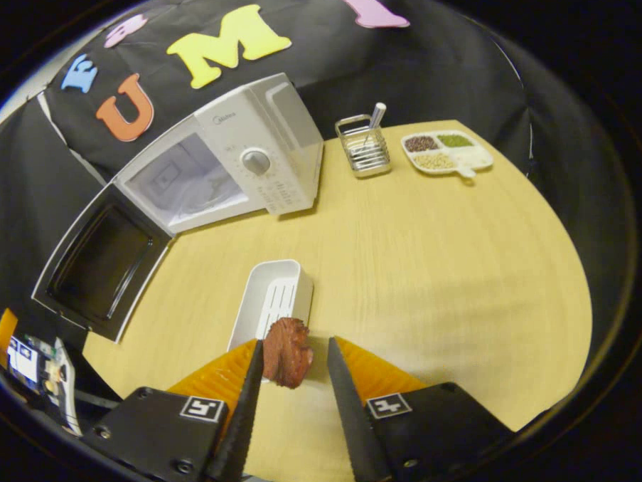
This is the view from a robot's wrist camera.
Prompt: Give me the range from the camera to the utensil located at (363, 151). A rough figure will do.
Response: 0.42 m

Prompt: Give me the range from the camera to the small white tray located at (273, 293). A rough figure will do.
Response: 0.28 m

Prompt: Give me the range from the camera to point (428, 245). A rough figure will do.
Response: 0.28 m

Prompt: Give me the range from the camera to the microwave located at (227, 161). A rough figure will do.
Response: 0.30 m

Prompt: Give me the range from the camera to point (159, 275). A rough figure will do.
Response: 0.42 m

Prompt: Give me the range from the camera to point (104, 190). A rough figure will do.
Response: 0.30 m

